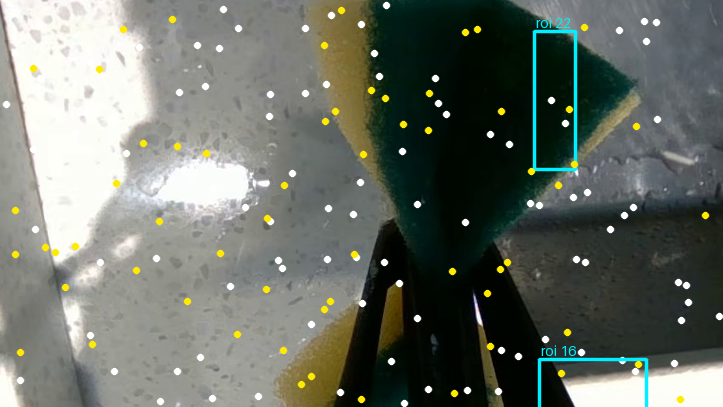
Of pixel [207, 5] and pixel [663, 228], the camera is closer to pixel [207, 5].
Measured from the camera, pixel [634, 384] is 23 centimetres away.
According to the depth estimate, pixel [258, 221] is 21 centimetres from the camera.
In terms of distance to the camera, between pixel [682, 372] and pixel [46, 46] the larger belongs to pixel [682, 372].
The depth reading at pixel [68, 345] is 21 centimetres.
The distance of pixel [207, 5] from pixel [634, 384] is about 21 centimetres.
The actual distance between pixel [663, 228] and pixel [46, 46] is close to 40 centimetres.
